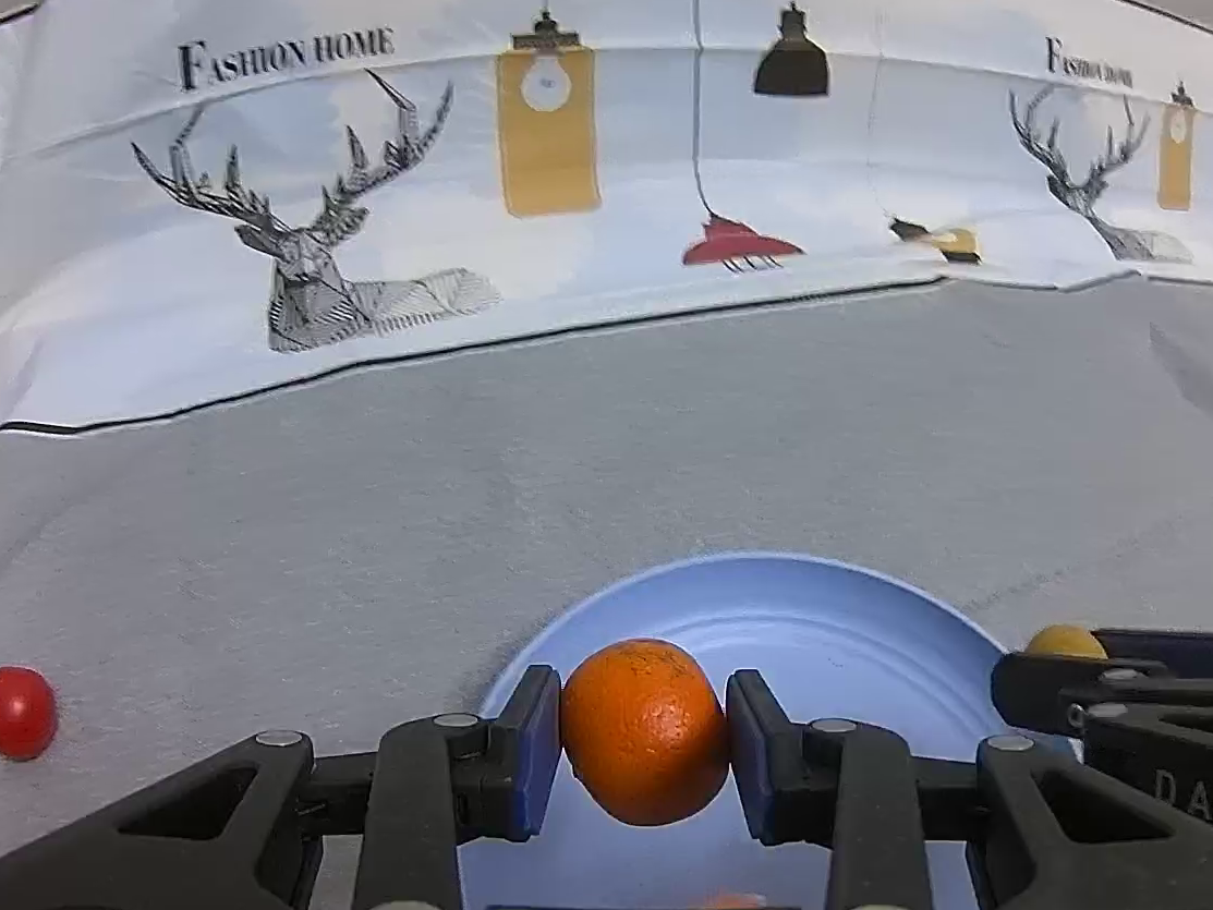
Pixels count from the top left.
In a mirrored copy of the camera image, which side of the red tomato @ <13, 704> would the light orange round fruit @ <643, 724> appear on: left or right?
Left
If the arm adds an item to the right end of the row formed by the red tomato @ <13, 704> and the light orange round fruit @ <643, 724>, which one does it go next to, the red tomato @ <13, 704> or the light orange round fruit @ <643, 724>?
The light orange round fruit
